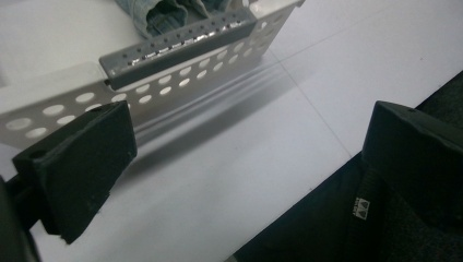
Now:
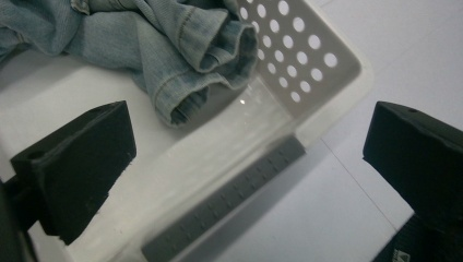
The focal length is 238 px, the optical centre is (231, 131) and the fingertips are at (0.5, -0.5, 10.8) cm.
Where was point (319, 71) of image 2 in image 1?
out of view
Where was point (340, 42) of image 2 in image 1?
out of view
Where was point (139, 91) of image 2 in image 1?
[121, 12]
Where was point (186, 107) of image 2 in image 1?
[163, 27]
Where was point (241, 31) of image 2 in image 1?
out of view
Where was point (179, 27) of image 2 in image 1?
out of view
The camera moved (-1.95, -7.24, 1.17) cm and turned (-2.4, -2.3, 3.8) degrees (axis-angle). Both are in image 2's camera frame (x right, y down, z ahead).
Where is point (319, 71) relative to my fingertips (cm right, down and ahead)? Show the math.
In image 1: out of view, so can't triangulate
Estimated depth ~ 15.3 cm
Right of the camera = (x - centre x) * depth / focal length = (319 - 231) * 15.3 / 238 = 5.7 cm
Down from the camera = (y - centre y) * depth / focal length = (71 - 131) * 15.3 / 238 = -3.9 cm
From the fingertips = (right, down, depth) - fingertips = (5.7, -3.9, 15.3) - (0.5, -0.5, 10.8) = (5.2, -3.4, 4.5) cm
Is that point where the fingertips would close? no
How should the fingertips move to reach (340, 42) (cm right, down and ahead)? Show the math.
In image 1: out of view, so can't triangulate
Estimated depth ~ 13.1 cm
Right of the camera = (x - centre x) * depth / focal length = (340 - 231) * 13.1 / 238 = 6.0 cm
Down from the camera = (y - centre y) * depth / focal length = (42 - 131) * 13.1 / 238 = -4.9 cm
From the fingertips = (right, down, depth) - fingertips = (6.0, -4.9, 13.1) - (0.5, -0.5, 10.8) = (5.5, -4.4, 2.3) cm
Is that point where the fingertips would close? no
